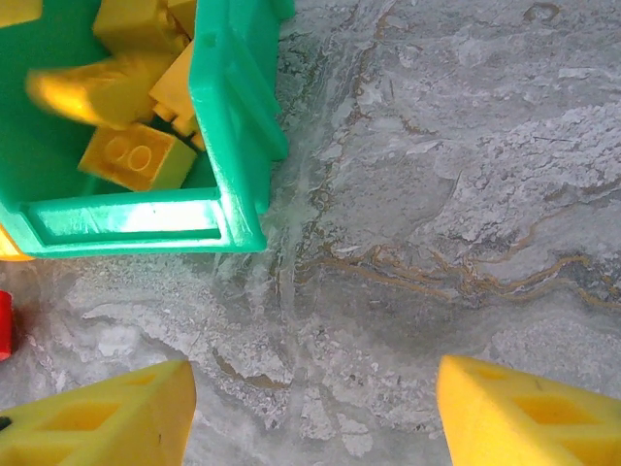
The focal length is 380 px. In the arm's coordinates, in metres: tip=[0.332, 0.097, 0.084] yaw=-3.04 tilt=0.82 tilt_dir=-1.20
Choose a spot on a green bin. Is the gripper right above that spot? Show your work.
Green bin: pixel (228, 116)
Spot straight below the gripper: (361, 373)
Offset right in the image: about -0.027 m
Offset up in the image: about 0.080 m
Image right, in the arm's axes = (cos(yaw), sin(yaw)) = (cos(-3.04), sin(-3.04)) = (-0.995, -0.101)
Image up, in the arm's axes = (-sin(yaw), cos(yaw)) = (0.101, -0.995)
Move = offset right * image right + offset up * image up = -0.027 * (-0.995, -0.101) + 0.080 * (0.101, -0.995) = (0.035, -0.077) m
New position = tip + move = (0.332, 0.097) + (0.035, -0.077) = (0.367, 0.020) m
Length of the move = sqrt(0.035^2 + (-0.077)^2) = 0.085 m
Lined up (within 0.02 m)? 0.085 >= 0.02, so no
